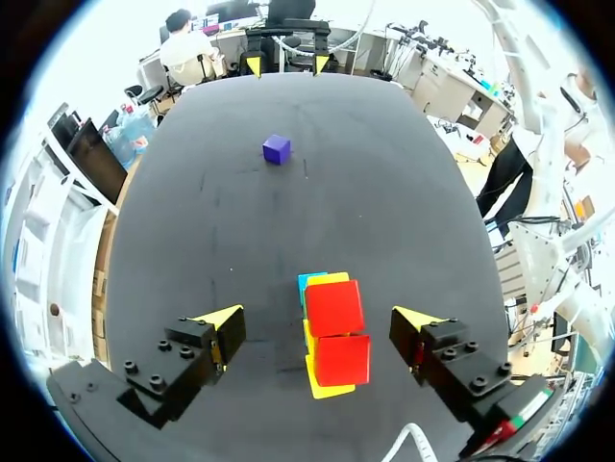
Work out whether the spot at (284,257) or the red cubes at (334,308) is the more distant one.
the spot at (284,257)
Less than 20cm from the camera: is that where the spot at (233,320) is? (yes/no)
yes
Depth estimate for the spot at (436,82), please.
116.3cm
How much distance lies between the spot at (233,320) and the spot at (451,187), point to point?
40.8cm
